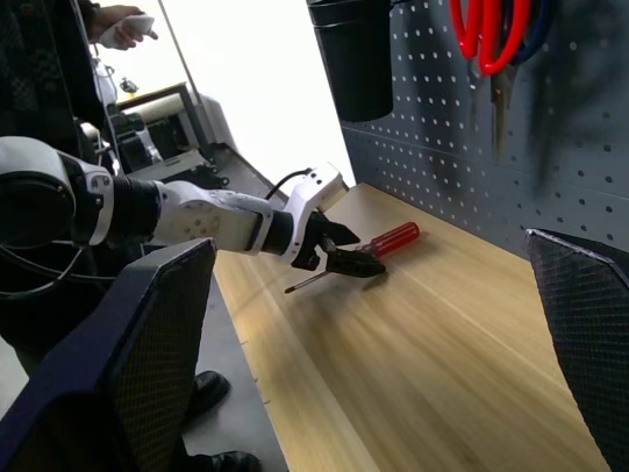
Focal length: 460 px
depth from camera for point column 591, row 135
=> approximately 32.0 centimetres
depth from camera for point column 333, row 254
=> approximately 53.1 centimetres
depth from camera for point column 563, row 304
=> approximately 8.6 centimetres
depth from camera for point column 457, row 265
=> approximately 50.8 centimetres
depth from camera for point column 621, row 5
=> approximately 25.9 centimetres
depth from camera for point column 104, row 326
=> approximately 6.6 centimetres
